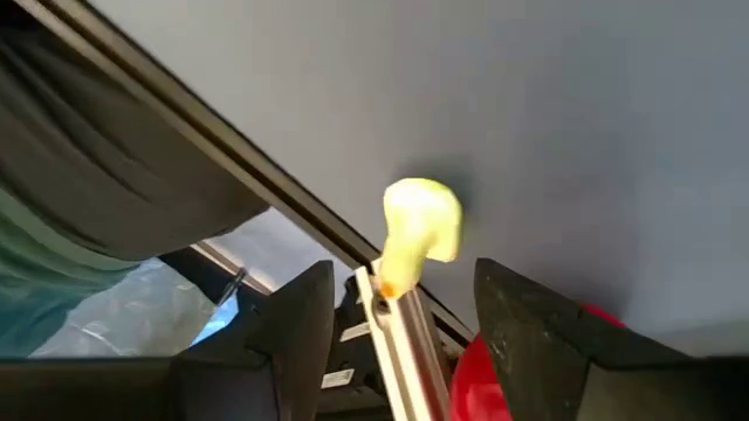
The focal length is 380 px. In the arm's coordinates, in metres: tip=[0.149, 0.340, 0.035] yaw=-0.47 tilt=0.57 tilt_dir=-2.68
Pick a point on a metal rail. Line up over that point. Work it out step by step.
Metal rail: pixel (293, 211)
Where the gripper would land: (423, 241)
Offset right in the picture ≈ -0.052 m
Offset up in the picture ≈ -0.014 m, after correcting for the viewing angle (in raw pixels, the point is above the landing spot)
Picture right, in the arm's axes = (cos(yaw), sin(yaw)) = (cos(-0.47), sin(-0.47)) = (0.892, -0.453)
Picture up, in the arm's axes = (-sin(yaw), cos(yaw)) = (0.453, 0.892)
Move = offset right * picture right + offset up * picture up = -0.052 * (0.892, -0.453) + (-0.014) * (0.453, 0.892) = (-0.053, 0.011) m
Goal = tip + move = (0.149, 0.340) + (-0.053, 0.011) = (0.096, 0.351) m
Distance to move = sqrt((-0.053)^2 + 0.011^2) = 0.054 m
Already lined up (within 0.02 m)? 0.054 >= 0.02, so no
